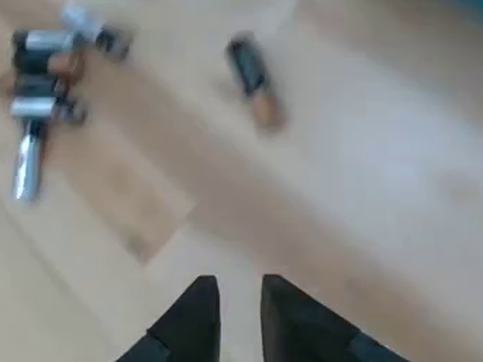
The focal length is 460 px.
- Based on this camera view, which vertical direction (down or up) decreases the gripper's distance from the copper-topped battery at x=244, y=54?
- Up.
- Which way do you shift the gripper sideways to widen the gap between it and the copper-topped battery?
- Left.
